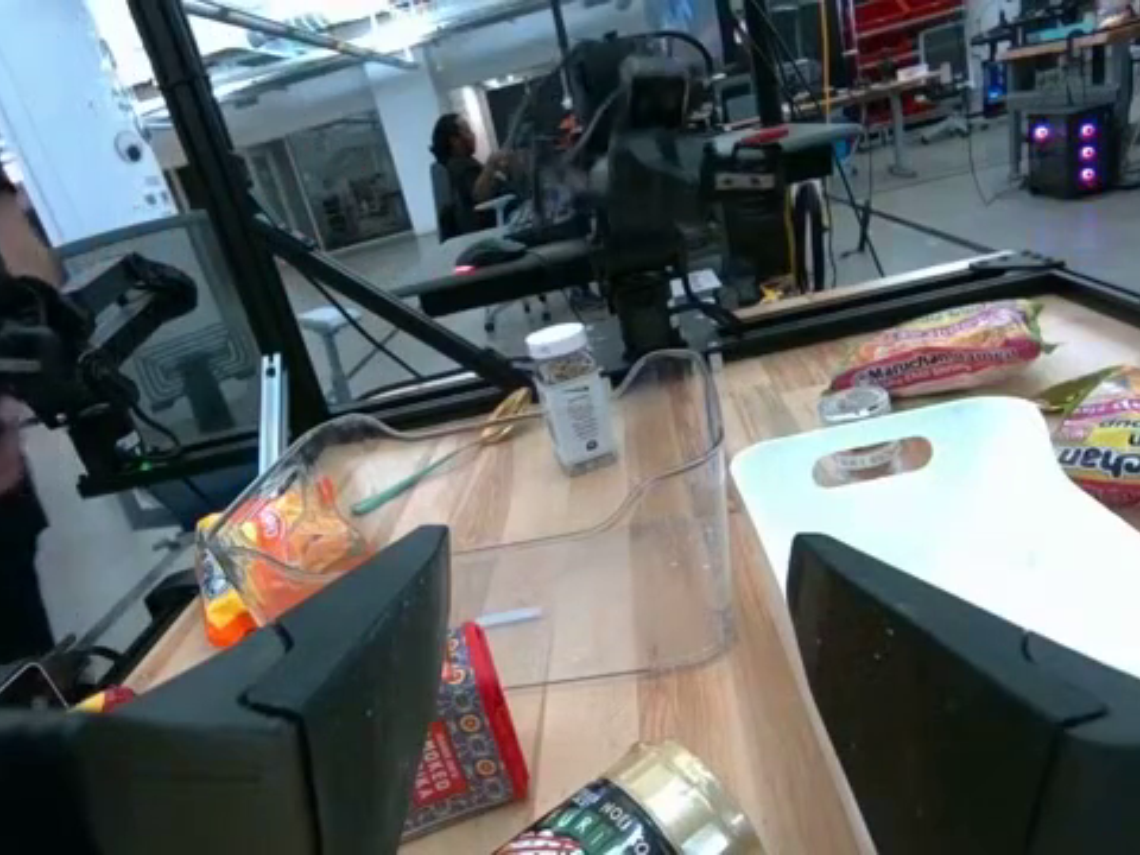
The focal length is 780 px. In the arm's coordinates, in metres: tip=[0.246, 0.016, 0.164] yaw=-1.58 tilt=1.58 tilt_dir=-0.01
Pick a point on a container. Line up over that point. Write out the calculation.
Container: at (575, 535)
Going straight down, the gripper lands: below the image
Offset right in the image ≈ -0.039 m
Offset up in the image ≈ 0.355 m
Image right, in the arm's axes = (cos(yaw), sin(yaw)) = (cos(-1.58), sin(-1.58)) = (-0.009, -1.000)
Image up, in the arm's axes = (-sin(yaw), cos(yaw)) = (1.000, -0.009)
Move = offset right × image right + offset up × image up = -0.039 × (-0.009, -1.000) + 0.355 × (1.000, -0.009) = (0.355, 0.036) m
New position = tip + move = (0.246, 0.016) + (0.355, 0.036) = (0.601, 0.052) m
Length of the move = √(0.355² + 0.036²) = 0.357 m
Lined up already (within 0.02 m)? 0.357 ≥ 0.02, so no
